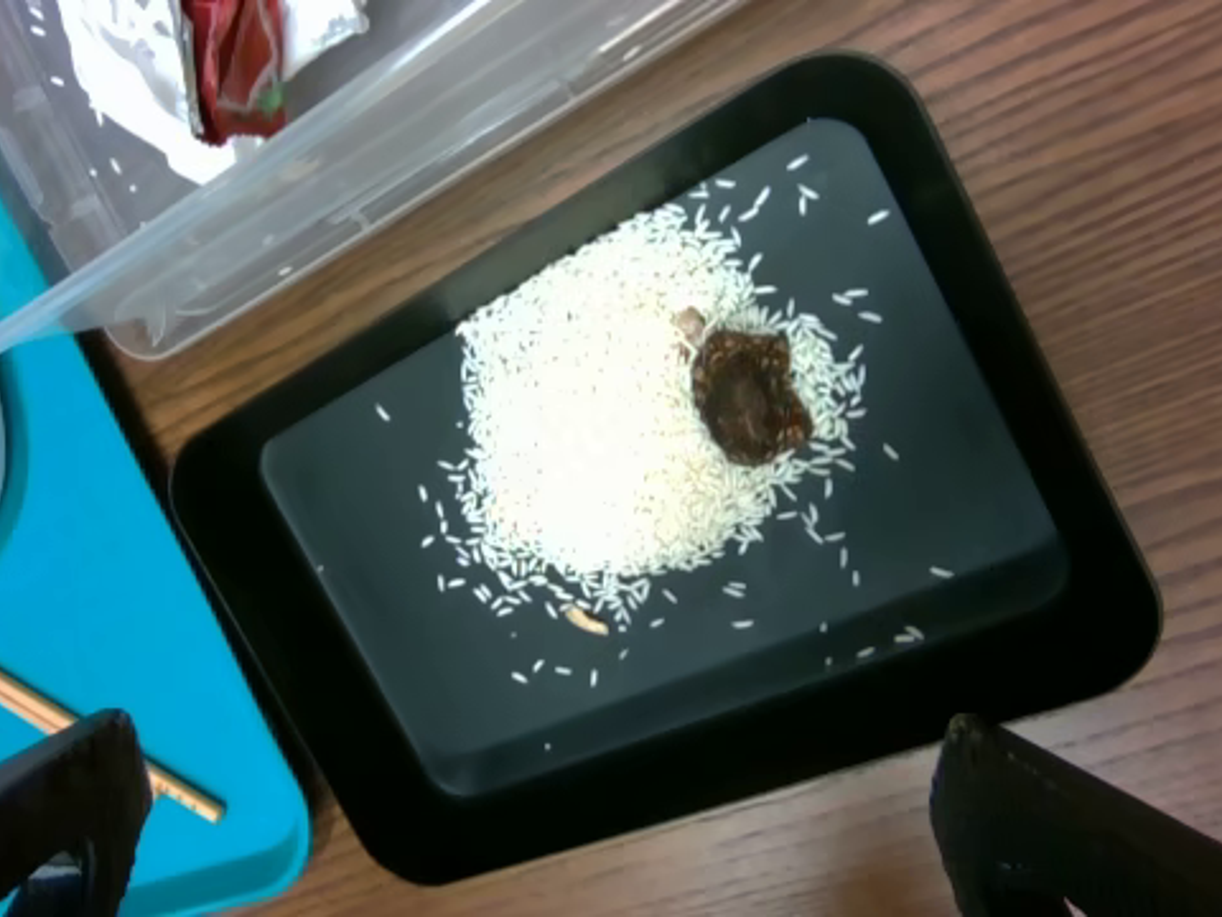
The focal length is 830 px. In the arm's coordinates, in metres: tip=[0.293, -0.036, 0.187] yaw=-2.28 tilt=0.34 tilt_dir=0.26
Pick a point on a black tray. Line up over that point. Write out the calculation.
Black tray: at (487, 773)
Spot straight below the gripper: (699, 431)
Error right in the picture ≈ -0.078 m
Error up in the picture ≈ -0.146 m
Picture right, in the arm's axes = (cos(yaw), sin(yaw)) = (cos(-2.28), sin(-2.28)) = (-0.651, -0.759)
Picture up, in the arm's axes = (-sin(yaw), cos(yaw)) = (0.759, -0.651)
Move = error right * picture right + error up * picture up = -0.078 * (-0.651, -0.759) + (-0.146) * (0.759, -0.651) = (-0.060, 0.154) m
Goal = tip + move = (0.293, -0.036) + (-0.060, 0.154) = (0.233, 0.118) m
Length of the move = sqrt((-0.060)^2 + 0.154^2) = 0.165 m
Lined up already (within 0.02 m)? 0.165 >= 0.02, so no
